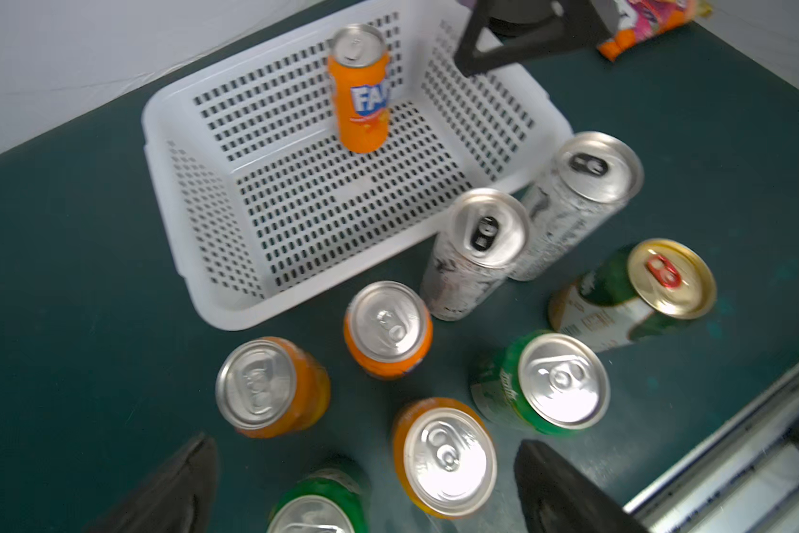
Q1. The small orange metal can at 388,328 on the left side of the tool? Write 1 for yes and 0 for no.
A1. 0

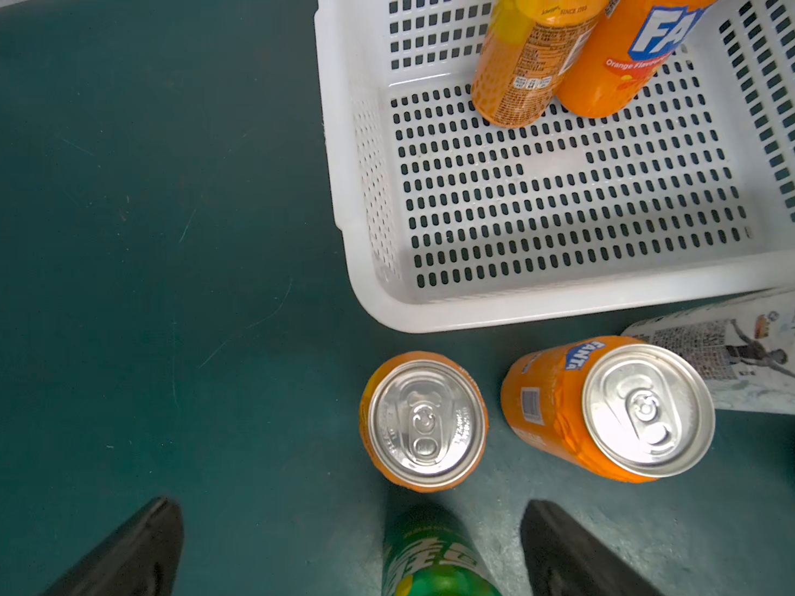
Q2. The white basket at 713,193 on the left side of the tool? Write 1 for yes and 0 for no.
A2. 0

